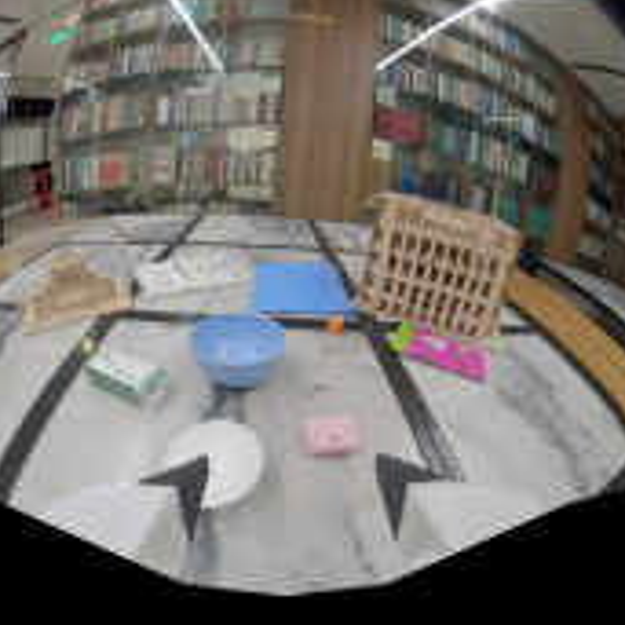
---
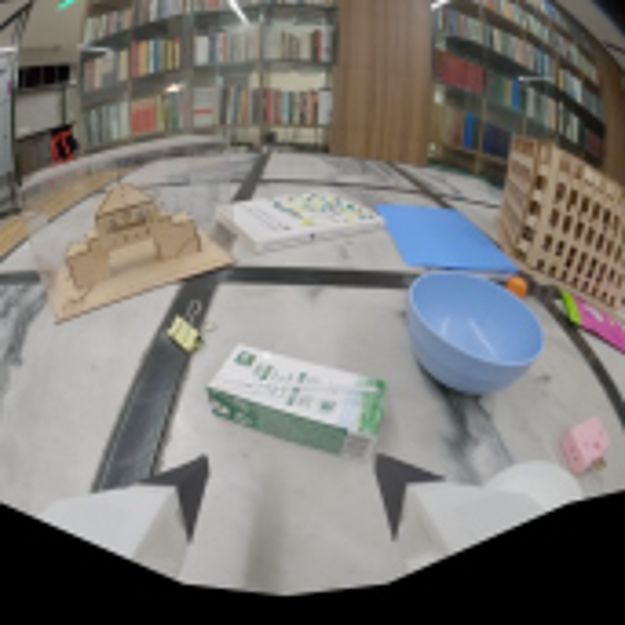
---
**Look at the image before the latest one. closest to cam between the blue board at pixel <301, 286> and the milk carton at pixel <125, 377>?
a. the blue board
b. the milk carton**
b

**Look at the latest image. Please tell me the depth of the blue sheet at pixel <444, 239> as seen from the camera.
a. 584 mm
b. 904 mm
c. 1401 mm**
a

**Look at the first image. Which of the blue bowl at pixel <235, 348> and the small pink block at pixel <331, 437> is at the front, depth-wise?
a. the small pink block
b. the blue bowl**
a

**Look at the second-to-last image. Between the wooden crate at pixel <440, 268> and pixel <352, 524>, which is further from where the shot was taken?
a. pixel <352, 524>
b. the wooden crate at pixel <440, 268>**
b

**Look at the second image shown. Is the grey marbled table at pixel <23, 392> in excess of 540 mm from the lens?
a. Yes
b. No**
b

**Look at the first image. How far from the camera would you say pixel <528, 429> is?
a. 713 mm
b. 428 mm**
b

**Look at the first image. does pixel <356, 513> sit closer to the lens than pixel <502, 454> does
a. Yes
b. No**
a

